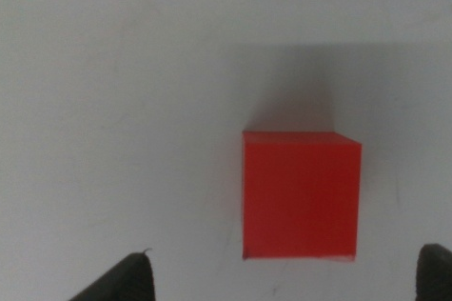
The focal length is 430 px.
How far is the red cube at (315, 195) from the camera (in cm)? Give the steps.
Actual span ~ 4.7 cm
Endpoints: (243, 195), (359, 195)
Span in the image = 359 - 243 = 116 px
Depth = focal length * actual span / span in the image = 430 * 4.7 / 116 = 17.4 cm
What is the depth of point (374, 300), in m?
0.25
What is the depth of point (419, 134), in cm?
23.0
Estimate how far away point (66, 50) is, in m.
0.21
